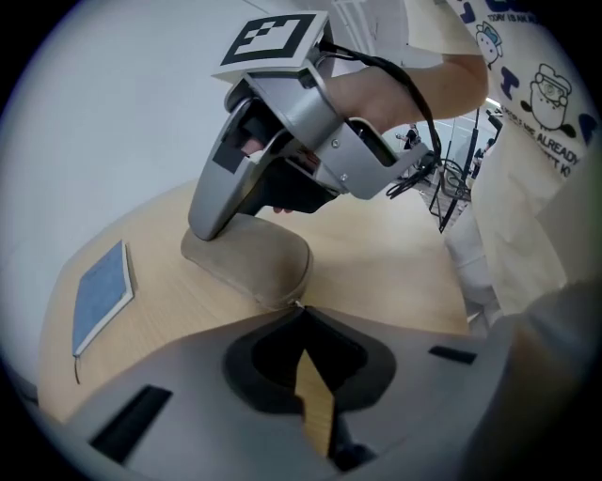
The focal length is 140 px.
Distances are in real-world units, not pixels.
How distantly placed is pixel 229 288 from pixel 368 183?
167mm

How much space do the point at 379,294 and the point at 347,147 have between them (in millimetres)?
150

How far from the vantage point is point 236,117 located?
7.6 centimetres

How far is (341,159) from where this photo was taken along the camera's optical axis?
98 mm

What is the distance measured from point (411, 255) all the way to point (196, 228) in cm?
27.9

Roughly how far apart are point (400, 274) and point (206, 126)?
0.953m

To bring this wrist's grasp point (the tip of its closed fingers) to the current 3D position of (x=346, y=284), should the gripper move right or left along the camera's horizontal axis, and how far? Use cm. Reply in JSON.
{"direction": "right", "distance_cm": 4.4}

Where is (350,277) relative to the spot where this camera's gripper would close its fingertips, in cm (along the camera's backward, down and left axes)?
(-5.1, -1.0, -5.1)

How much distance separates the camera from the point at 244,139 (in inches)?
3.67

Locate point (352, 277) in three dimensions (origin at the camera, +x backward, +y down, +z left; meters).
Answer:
(-0.161, 0.044, -0.061)

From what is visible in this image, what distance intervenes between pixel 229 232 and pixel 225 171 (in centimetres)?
4.9

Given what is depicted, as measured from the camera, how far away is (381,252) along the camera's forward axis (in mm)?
191

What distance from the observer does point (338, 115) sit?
0.249 feet

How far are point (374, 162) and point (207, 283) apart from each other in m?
0.202

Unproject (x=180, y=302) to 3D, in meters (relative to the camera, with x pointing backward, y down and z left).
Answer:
(-0.119, 0.066, 0.130)

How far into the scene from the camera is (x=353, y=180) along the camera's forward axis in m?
0.104

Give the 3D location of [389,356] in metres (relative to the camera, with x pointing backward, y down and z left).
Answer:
(-0.036, 0.040, -0.030)

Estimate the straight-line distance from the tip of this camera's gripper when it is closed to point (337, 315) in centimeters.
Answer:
4.2

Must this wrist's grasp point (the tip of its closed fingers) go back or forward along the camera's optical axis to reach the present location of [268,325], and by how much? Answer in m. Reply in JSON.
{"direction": "back", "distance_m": 0.050}

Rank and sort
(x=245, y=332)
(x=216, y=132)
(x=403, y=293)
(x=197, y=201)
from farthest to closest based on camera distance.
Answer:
1. (x=216, y=132)
2. (x=403, y=293)
3. (x=197, y=201)
4. (x=245, y=332)

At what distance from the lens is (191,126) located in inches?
18.41

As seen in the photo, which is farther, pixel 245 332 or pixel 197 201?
pixel 197 201

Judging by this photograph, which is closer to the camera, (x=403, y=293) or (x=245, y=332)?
(x=245, y=332)

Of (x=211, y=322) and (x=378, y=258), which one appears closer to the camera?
(x=211, y=322)

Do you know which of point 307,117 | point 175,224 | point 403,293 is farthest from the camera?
point 175,224

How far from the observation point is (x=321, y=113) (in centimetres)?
7.3

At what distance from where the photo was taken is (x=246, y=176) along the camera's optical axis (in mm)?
94
